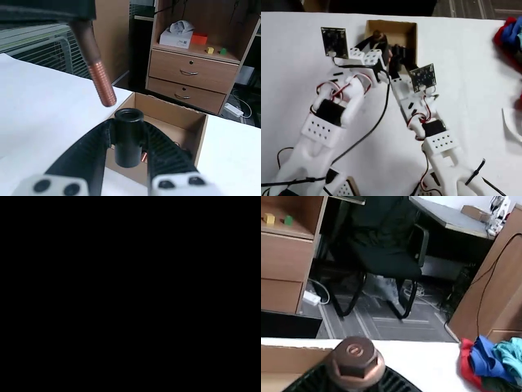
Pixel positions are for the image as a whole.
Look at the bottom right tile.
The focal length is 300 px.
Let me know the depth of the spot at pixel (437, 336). About 206.0cm.
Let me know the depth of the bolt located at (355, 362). About 10.8cm.
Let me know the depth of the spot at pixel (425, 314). About 226.5cm.
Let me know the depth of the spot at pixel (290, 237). About 111.6cm.
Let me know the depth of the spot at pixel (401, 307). About 222.4cm.
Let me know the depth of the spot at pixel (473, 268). About 235.6cm.
